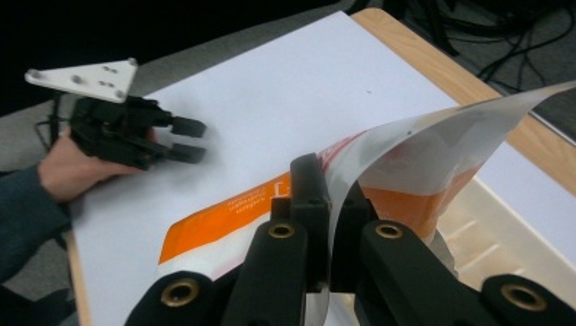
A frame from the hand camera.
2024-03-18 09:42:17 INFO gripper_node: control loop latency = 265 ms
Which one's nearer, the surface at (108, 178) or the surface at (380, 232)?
surface at (380, 232)
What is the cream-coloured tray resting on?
The white-topped table.
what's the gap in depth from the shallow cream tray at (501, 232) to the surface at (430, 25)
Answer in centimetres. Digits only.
110.8
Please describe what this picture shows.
A black gripper holds a thin white-and-orange packet above a white-topped table with a cream tray, while a person's hand holds another black gripper at the left.
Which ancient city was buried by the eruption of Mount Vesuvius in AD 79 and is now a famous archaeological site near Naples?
The city was Pompeii.
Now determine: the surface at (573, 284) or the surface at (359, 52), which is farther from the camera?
surface at (359, 52)
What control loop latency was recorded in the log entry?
265 ms
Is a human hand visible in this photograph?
Yes, it is.
